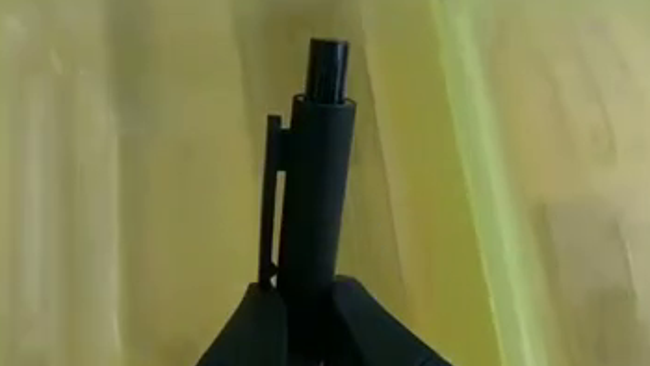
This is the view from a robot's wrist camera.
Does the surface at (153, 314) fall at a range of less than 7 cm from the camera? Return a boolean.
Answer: False
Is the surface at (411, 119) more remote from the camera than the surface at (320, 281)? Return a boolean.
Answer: True
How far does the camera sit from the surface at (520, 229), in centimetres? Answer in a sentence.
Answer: The surface at (520, 229) is at a depth of 19.8 cm.
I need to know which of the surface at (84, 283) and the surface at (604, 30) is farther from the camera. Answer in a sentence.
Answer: Of the surface at (84, 283) and the surface at (604, 30), the one with the larger depth is the surface at (604, 30).
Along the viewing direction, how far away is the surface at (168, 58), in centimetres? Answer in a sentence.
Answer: The range from the camera to the surface at (168, 58) is 19.8 cm.
